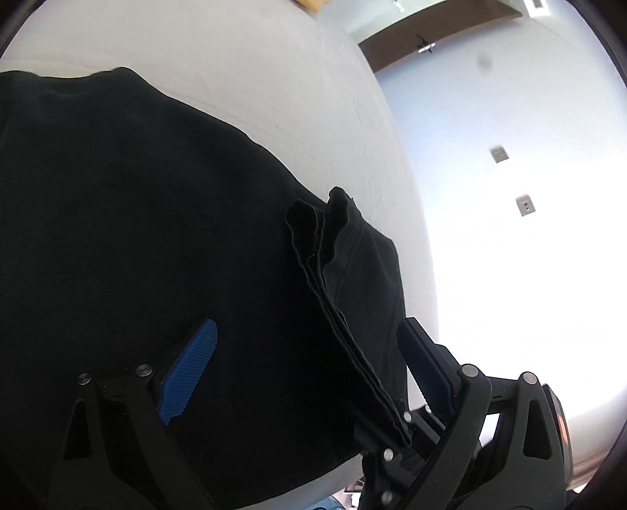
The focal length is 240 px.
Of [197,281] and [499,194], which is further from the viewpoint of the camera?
[499,194]

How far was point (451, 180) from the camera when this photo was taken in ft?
3.870

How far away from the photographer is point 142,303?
0.097 meters

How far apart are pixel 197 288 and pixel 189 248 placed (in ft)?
0.074

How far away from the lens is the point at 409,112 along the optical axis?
147.9 cm

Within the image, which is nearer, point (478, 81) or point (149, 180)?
point (149, 180)

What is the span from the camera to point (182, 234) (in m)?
0.122

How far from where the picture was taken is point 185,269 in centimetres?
11.9

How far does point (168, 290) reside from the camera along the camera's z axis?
0.109 meters

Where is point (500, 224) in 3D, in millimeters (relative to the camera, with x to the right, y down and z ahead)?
(978, -155, 956)

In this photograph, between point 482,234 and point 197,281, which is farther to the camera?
point 482,234

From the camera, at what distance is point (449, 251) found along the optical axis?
1.150m

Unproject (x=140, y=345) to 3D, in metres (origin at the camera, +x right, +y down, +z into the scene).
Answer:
(-0.078, 0.042, 0.088)

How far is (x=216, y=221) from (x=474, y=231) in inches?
51.46

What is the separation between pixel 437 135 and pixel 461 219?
60.2 cm

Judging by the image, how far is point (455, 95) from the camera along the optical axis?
3.985ft

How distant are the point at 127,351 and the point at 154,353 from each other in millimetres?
14

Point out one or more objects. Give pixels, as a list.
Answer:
- white bed (255,79)
